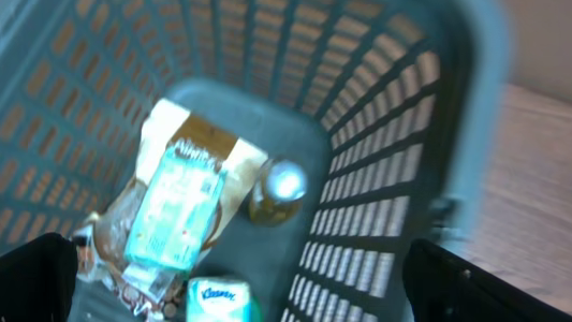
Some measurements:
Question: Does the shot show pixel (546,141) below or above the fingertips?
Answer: above

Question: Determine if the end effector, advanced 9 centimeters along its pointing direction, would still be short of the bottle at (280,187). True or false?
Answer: true

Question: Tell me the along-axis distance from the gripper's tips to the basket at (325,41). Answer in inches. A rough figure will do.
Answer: 9 inches

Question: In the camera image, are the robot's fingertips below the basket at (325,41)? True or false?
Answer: true

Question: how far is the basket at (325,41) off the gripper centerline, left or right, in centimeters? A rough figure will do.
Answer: right: 8 centimeters

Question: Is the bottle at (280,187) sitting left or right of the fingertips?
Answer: right

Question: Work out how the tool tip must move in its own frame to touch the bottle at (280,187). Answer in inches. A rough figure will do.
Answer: right: 1 inch / down: 3 inches / forward: 6 inches

